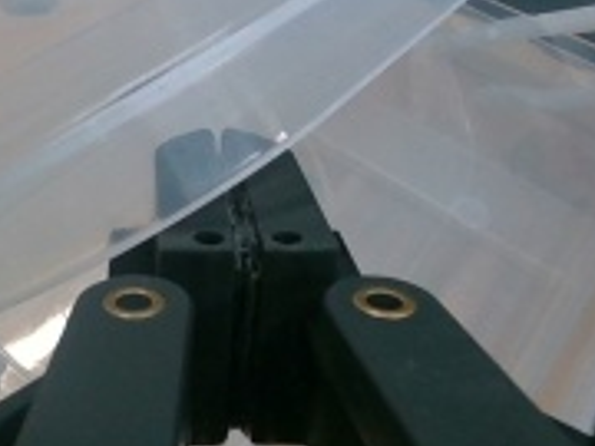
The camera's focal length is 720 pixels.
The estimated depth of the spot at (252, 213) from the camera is 10 cm.
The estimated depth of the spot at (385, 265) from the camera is 38 cm.
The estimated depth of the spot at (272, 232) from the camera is 9 cm.
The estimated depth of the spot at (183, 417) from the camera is 6 cm.
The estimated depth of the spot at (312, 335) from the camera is 8 cm.
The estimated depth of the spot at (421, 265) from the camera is 38 cm.
